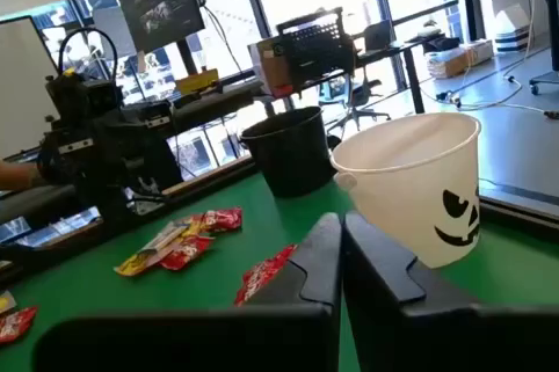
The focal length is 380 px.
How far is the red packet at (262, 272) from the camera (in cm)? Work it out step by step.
Actual span: about 9.1 cm
Edges: (236, 295), (295, 245)
Span in the image = sqrt((295 - 236)^2 + (295 - 245)^2) = 77 px
Depth = focal length * actual span / span in the image = 380 * 9.1 / 77 = 44.9 cm
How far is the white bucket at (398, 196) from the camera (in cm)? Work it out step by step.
Actual span: about 12.3 cm
Edges: (342, 188), (476, 190)
Span in the image = sqrt((476 - 342)^2 + (190 - 188)^2) = 134 px
Depth = focal length * actual span / span in the image = 380 * 12.3 / 134 = 34.9 cm
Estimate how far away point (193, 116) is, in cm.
109.7
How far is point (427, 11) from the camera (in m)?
4.63
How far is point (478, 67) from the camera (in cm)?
488.3
